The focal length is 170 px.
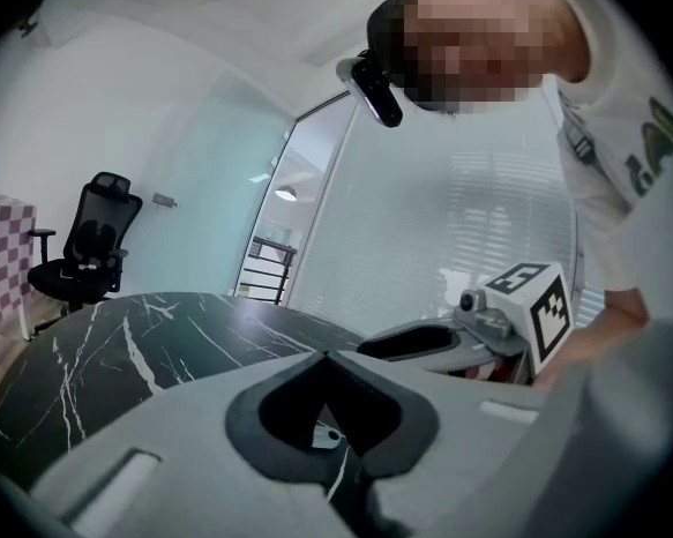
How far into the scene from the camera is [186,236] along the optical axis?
121.8 cm

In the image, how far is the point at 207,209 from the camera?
129.4cm

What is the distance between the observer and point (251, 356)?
0.30 metres

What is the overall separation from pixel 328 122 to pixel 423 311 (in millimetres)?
1914

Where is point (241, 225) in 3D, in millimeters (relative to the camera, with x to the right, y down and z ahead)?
(-942, -437, 1576)

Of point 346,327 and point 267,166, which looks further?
point 267,166

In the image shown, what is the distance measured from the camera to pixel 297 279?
3.133 feet

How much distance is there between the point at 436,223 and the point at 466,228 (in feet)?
0.35

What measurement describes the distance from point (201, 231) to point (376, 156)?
60.45 inches

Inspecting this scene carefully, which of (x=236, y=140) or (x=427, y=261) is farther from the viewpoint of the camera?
(x=236, y=140)

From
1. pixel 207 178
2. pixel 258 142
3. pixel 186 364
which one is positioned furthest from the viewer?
pixel 258 142

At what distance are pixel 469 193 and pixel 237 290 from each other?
6.606 ft

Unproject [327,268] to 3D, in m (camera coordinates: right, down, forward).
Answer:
(-0.045, -0.003, 0.854)

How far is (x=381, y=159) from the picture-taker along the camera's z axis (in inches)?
30.32

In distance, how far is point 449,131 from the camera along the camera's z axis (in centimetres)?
56.9

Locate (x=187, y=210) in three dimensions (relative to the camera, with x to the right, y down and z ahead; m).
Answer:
(-1.278, -0.511, 1.172)

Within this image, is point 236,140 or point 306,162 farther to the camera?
point 306,162

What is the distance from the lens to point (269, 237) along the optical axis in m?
2.14

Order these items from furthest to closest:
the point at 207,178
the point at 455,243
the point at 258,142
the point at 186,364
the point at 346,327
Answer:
1. the point at 258,142
2. the point at 207,178
3. the point at 346,327
4. the point at 455,243
5. the point at 186,364

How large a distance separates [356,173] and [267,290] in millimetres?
1996

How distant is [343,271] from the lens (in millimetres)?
792

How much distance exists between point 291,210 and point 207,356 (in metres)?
2.23

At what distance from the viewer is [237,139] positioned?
50.51 inches
